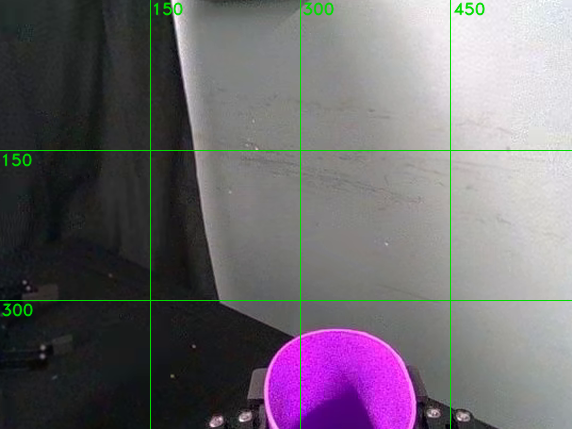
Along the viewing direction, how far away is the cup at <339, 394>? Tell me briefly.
Roughly 0.161 metres.
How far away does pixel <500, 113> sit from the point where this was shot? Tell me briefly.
Close to 0.607 metres.
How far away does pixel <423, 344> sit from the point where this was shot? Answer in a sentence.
The depth is 0.792 metres.
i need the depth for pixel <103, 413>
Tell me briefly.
Looks like 0.465 metres.
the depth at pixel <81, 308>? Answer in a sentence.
That's 0.656 metres.
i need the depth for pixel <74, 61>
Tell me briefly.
Looks like 0.844 metres.
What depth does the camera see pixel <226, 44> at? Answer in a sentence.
Its depth is about 0.889 metres.
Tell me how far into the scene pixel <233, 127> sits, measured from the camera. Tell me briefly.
Roughly 0.938 metres from the viewpoint.
